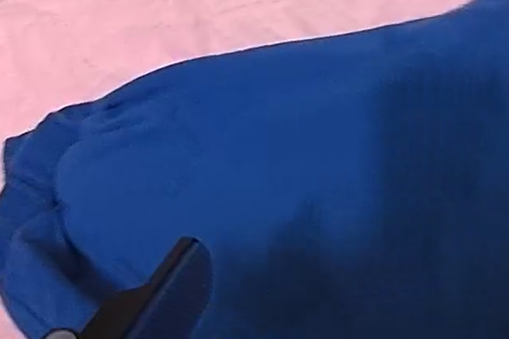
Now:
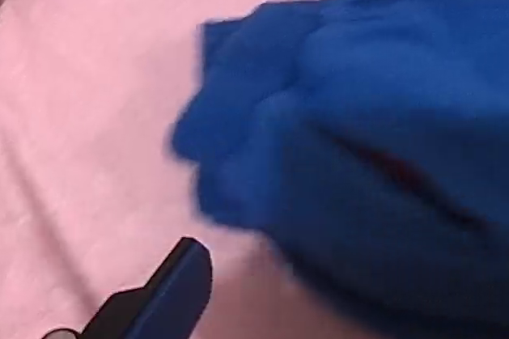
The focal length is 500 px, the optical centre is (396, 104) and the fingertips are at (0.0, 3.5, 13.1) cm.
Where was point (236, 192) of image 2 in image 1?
[27, 303]
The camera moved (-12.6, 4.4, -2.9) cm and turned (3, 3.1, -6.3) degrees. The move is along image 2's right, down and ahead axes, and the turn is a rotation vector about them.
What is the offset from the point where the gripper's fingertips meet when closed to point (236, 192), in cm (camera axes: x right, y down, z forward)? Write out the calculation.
Match in image 1: (27, 303)
Lens distortion: too large to triangulate
Estimated depth ≈ 18.0 cm
Right of the camera ≈ -6.0 cm
Down from the camera ≈ 3.3 cm
From the fingertips = (right, down, depth) - fingertips = (-6.0, 3.3, 18.0) - (0.0, 3.5, 13.1) = (-6.0, -0.2, 4.9) cm
Between the fingers? no
